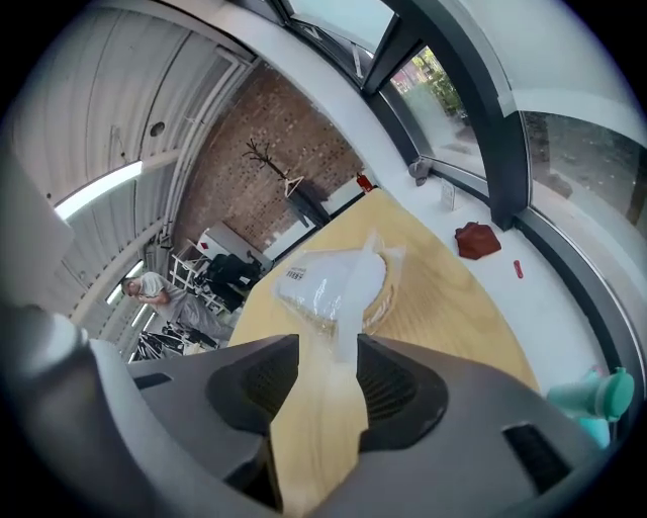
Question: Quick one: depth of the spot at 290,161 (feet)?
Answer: Approximately 6.7 feet

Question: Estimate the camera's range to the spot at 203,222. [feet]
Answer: Approximately 9.2 feet

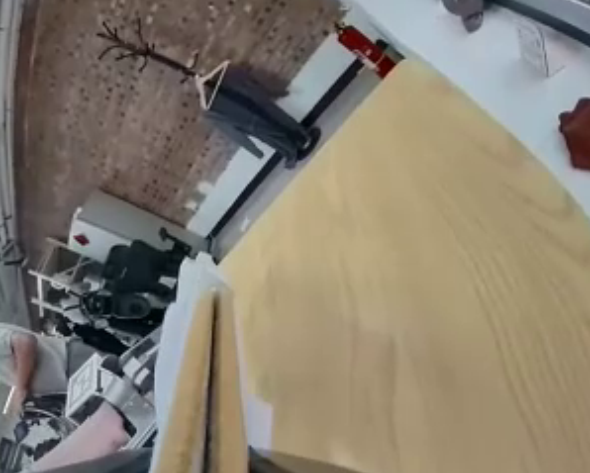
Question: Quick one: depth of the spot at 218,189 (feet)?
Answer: Approximately 10.1 feet

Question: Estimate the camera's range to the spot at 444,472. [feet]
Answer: Approximately 0.5 feet

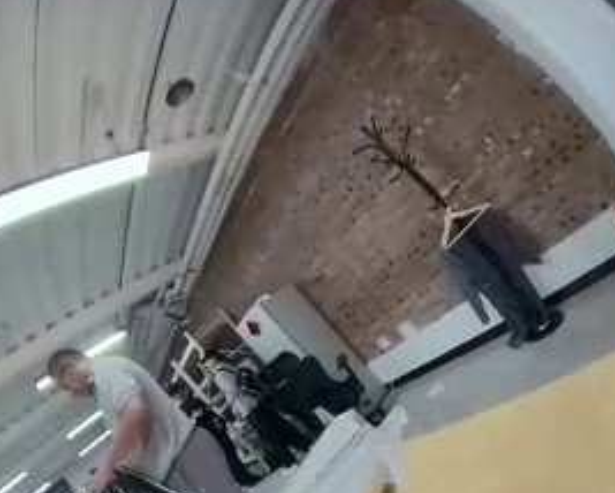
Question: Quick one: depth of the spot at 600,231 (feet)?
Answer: Approximately 6.2 feet

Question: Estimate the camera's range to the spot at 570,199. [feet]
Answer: Approximately 6.5 feet

